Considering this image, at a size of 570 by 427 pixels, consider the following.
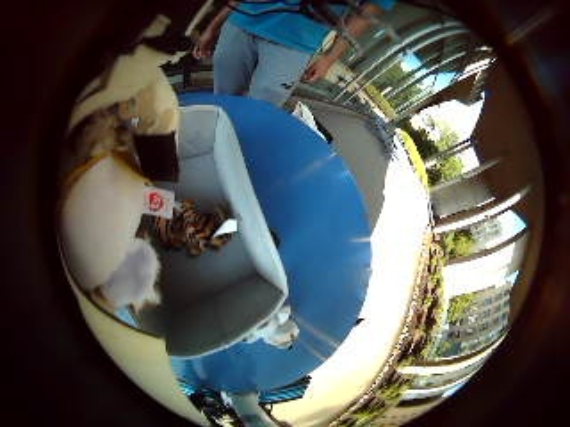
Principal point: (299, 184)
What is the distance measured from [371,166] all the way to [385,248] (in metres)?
1.80

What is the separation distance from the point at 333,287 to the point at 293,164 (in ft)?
1.47

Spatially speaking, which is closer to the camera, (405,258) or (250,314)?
(250,314)

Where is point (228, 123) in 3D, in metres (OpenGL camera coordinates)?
(-0.113, 0.120, -0.185)

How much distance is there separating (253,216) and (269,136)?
1.132 feet

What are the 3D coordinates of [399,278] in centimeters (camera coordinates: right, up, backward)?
(243.1, -195.3, -236.9)

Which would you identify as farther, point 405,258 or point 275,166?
point 405,258

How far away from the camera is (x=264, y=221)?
0.578 feet

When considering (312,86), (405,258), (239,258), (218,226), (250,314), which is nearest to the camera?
(250,314)

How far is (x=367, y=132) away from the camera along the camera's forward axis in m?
3.53

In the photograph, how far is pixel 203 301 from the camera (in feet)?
0.60

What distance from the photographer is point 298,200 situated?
1.370 feet

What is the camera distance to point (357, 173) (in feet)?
7.42

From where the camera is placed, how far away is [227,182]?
237 millimetres

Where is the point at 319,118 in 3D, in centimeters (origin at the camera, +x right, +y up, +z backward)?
(38.3, 142.0, -217.5)

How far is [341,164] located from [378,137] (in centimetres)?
475.7

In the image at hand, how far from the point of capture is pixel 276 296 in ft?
0.54

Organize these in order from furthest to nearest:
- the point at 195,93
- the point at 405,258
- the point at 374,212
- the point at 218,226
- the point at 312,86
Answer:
the point at 405,258 > the point at 374,212 > the point at 312,86 > the point at 195,93 > the point at 218,226

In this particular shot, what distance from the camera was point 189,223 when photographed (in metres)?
0.18

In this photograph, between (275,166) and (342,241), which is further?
(342,241)

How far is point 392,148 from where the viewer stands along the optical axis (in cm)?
428.0

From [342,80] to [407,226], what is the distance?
439.1 cm

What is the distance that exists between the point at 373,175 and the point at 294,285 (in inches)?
117.42
